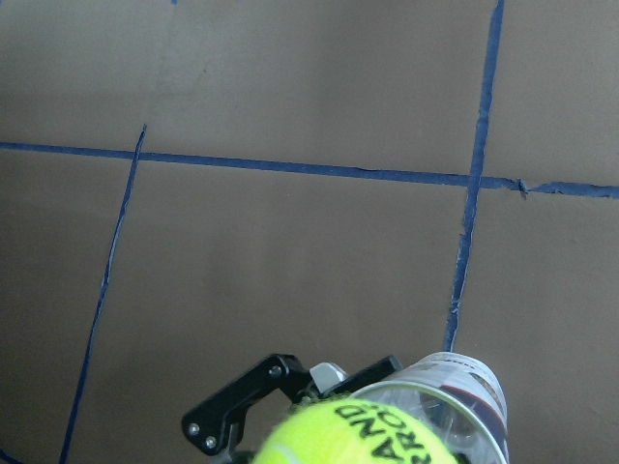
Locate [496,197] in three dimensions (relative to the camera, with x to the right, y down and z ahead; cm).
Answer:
(15.7, -2.8, 37.8)

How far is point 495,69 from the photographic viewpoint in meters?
0.398

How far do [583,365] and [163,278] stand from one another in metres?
0.410

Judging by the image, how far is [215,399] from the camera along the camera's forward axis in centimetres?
21.6

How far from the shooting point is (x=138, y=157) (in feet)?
1.824

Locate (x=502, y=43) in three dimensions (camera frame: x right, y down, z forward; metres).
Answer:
(0.171, -0.167, 0.399)

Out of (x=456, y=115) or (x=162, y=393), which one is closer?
(x=456, y=115)

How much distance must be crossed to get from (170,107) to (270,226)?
21.4 centimetres

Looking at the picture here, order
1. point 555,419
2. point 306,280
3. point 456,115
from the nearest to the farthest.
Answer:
point 555,419 < point 456,115 < point 306,280

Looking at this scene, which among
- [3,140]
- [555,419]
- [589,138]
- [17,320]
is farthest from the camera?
[3,140]

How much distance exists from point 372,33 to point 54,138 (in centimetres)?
46.3

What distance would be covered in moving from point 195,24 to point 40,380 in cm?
48.4

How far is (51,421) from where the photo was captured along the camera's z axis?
534 mm

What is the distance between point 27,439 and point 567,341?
60.5 centimetres

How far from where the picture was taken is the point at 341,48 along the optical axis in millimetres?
465

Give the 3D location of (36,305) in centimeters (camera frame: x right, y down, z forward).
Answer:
(-35.8, 9.8, 58.2)

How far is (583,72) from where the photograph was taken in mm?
368

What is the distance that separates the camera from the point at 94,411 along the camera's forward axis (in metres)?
0.511

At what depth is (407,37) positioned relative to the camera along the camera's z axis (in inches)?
17.21

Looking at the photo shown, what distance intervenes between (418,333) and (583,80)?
0.251 m

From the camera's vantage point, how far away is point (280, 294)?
44.4cm

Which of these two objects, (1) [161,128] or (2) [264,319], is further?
(1) [161,128]

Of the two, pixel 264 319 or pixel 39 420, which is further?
pixel 39 420
